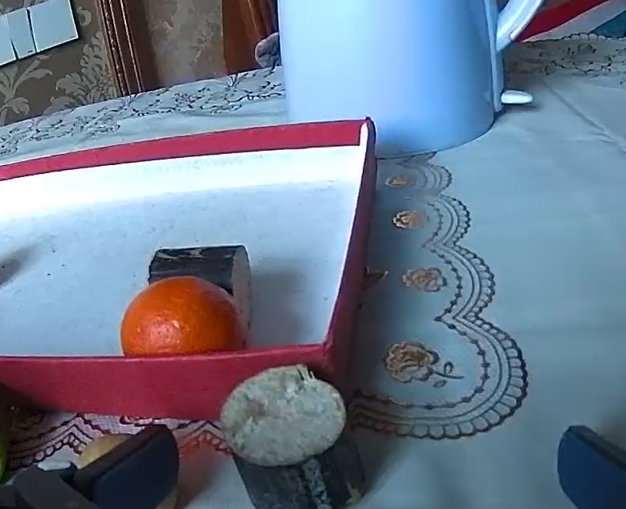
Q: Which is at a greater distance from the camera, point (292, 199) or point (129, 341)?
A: Point (292, 199)
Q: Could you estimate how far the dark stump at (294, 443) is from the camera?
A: Around 0.141 m
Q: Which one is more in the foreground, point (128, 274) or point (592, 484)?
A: Point (592, 484)
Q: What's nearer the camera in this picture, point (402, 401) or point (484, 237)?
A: Point (402, 401)
